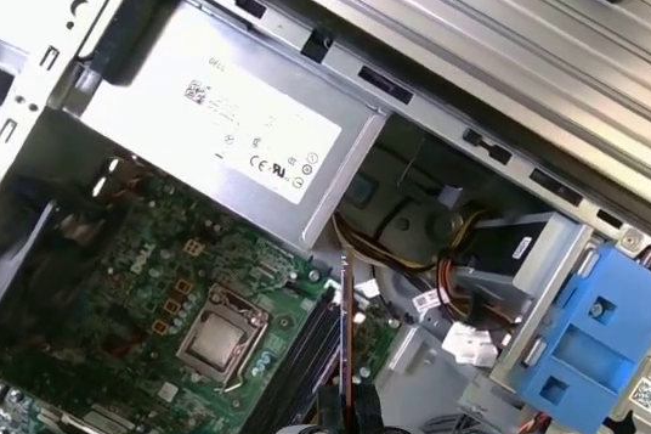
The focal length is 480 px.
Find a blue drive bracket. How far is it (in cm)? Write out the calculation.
Location: (593, 337)
Opposite edges: (549, 413), (639, 265)
Apparent size = sqrt((639 - 549)^2 + (413 - 265)^2) = 173 px
Real size ≈ 8.0 cm
Depth = focal length * real size / apparent size = 480 * 8.0 / 173 = 22.2 cm
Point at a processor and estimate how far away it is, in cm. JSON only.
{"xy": [213, 344], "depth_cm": 37.3}
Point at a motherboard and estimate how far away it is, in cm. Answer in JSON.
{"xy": [137, 274], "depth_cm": 37.7}
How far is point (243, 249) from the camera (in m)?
0.376
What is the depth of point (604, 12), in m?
0.378
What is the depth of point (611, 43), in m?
0.379
